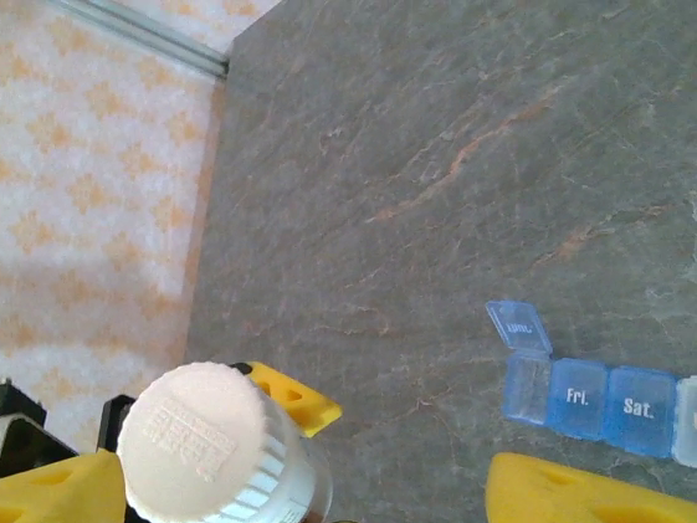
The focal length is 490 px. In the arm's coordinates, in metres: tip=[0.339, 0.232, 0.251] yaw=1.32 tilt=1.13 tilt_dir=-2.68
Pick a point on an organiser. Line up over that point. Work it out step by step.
Organiser: pixel (635, 409)
Going straight down, the gripper lands at: (691, 457)
Offset right in the picture ≈ -0.017 m
Offset up in the picture ≈ 0.022 m
Picture right, in the arm's axes = (cos(yaw), sin(yaw)) = (cos(1.32), sin(1.32)) = (0.248, 0.969)
Picture up, in the arm's axes = (-sin(yaw), cos(yaw)) = (-0.969, 0.248)
Move = offset right * picture right + offset up * picture up = -0.017 * (0.248, 0.969) + 0.022 * (-0.969, 0.248) = (-0.026, -0.011) m
New position = tip + move = (0.339, 0.232) + (-0.026, -0.011) = (0.313, 0.221) m
Length of the move = sqrt((-0.026)^2 + (-0.011)^2) = 0.028 m
Lined up already (within 0.02 m)? 0.028 >= 0.02, so no
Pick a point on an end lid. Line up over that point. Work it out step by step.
End lid: pixel (516, 319)
Going straight down, the gripper lands at: (691, 457)
Offset right in the picture ≈ -0.060 m
Offset up in the picture ≈ 0.071 m
Picture right, in the arm's axes = (cos(yaw), sin(yaw)) = (cos(1.32), sin(1.32)) = (0.248, 0.969)
Picture up, in the arm's axes = (-sin(yaw), cos(yaw)) = (-0.969, 0.248)
Move = offset right * picture right + offset up * picture up = -0.060 * (0.248, 0.969) + 0.071 * (-0.969, 0.248) = (-0.084, -0.041) m
New position = tip + move = (0.339, 0.232) + (-0.084, -0.041) = (0.255, 0.191) m
Length of the move = sqrt((-0.084)^2 + (-0.041)^2) = 0.093 m
Lined up already (within 0.02 m)? 0.093 >= 0.02, so no
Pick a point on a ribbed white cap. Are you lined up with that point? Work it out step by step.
Ribbed white cap: pixel (201, 444)
Going straight down, the gripper lands at: (691, 457)
Offset right in the picture ≈ -0.033 m
Offset up in the picture ≈ 0.006 m
Picture right, in the arm's axes = (cos(yaw), sin(yaw)) = (cos(1.32), sin(1.32)) = (0.248, 0.969)
Picture up, in the arm's axes = (-sin(yaw), cos(yaw)) = (-0.969, 0.248)
Move = offset right * picture right + offset up * picture up = -0.033 * (0.248, 0.969) + 0.006 * (-0.969, 0.248) = (-0.014, -0.030) m
New position = tip + move = (0.339, 0.232) + (-0.014, -0.030) = (0.325, 0.202) m
Length of the move = sqrt((-0.014)^2 + (-0.030)^2) = 0.033 m
Lined up (within 0.02 m)? 0.033 >= 0.02, so no
